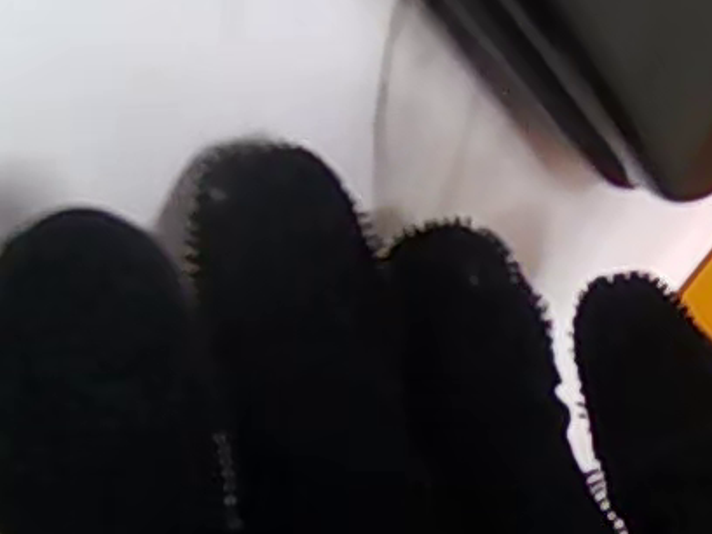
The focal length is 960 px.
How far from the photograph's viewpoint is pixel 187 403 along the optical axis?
97mm

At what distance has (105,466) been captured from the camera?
91 millimetres

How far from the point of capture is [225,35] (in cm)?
10.6

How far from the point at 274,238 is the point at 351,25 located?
0.025 metres

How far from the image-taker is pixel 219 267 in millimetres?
109

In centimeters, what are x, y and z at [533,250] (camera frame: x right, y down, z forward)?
(2.8, -0.3, 15.3)

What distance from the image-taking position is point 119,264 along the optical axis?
10.1 centimetres

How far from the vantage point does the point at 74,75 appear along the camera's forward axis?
10.0 centimetres

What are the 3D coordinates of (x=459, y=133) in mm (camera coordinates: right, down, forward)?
(14, -18, 131)

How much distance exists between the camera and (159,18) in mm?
102

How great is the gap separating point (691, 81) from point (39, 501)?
8.7 cm

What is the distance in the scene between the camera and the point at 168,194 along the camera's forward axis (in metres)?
0.113

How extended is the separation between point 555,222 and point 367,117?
0.045 metres

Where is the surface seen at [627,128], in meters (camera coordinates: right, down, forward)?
(0.034, -0.018, 0.119)

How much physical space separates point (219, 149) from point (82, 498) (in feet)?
0.139

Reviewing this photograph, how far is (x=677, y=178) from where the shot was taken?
128 millimetres

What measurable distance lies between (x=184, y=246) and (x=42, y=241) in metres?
0.019
